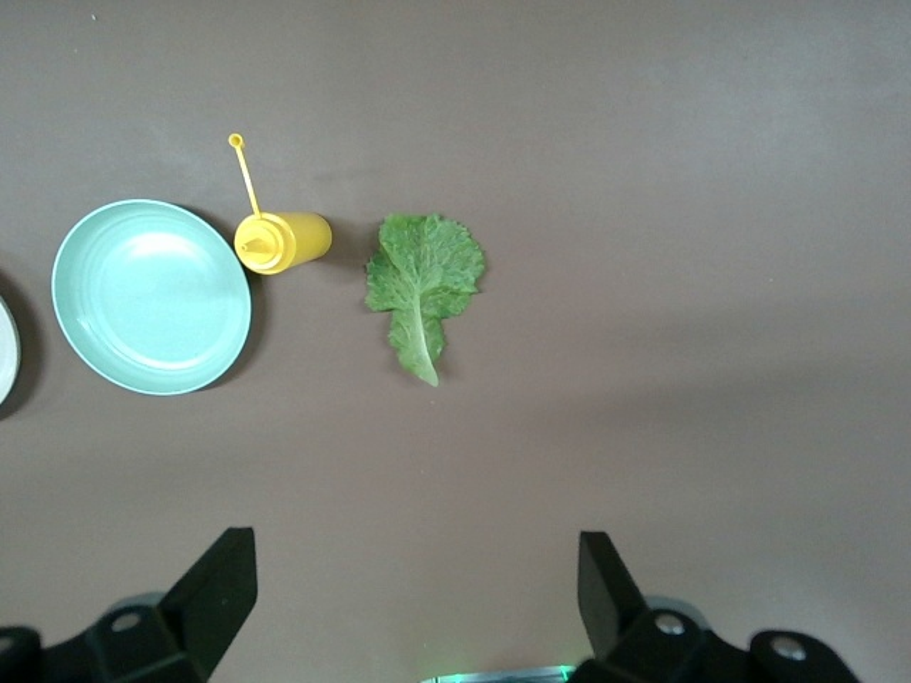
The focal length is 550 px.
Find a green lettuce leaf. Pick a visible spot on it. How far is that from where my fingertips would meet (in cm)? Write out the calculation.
Where the fingertips would meet: pixel (422, 544), depth ≈ 16.4 cm
Green lettuce leaf: pixel (422, 282), depth ≈ 55.2 cm
Ahead = object depth - fingertip depth = 55.2 - 16.4 = 38.8 cm
Right of the fingertips ≈ -2.6 cm
Down from the fingertips ≈ -12.1 cm
Distance = sqrt(ahead^2 + right^2 + down^2) = sqrt(38.8^2 + (-2.6)^2 + (-12.1)^2) = 40.7 cm
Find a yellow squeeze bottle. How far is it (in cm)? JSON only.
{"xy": [285, 239], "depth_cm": 42.1}
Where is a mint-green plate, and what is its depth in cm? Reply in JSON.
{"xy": [150, 293], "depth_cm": 56.8}
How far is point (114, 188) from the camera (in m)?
0.551
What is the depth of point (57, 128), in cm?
53.8
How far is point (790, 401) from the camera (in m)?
0.603
